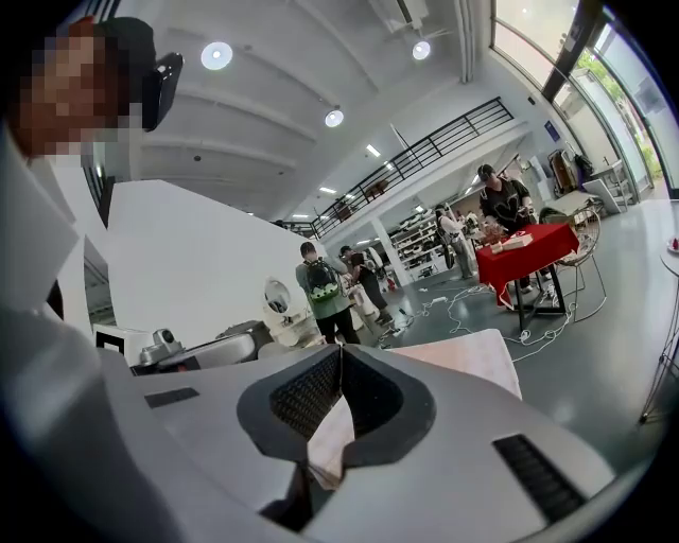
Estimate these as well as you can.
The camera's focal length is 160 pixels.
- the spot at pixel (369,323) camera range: 125 inches
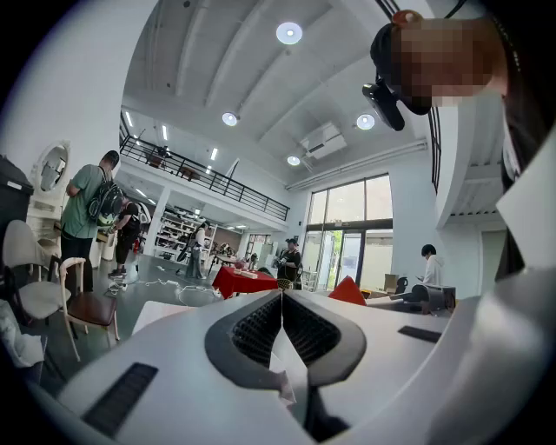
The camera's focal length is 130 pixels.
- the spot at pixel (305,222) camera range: 237 inches
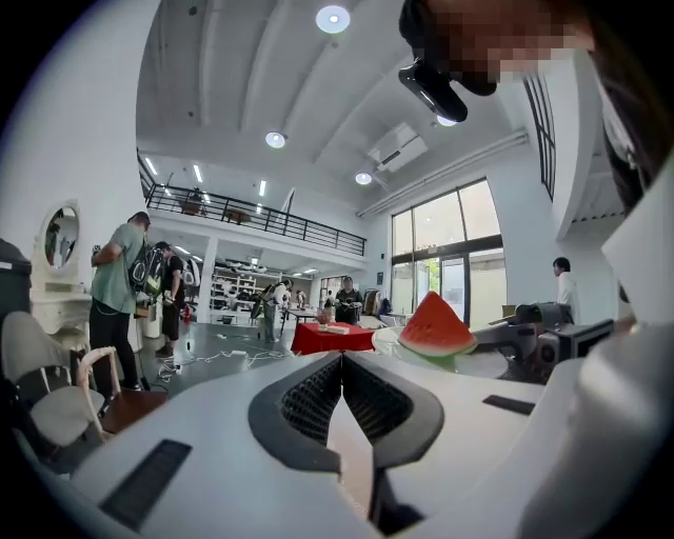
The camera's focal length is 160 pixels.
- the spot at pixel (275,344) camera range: 122 inches
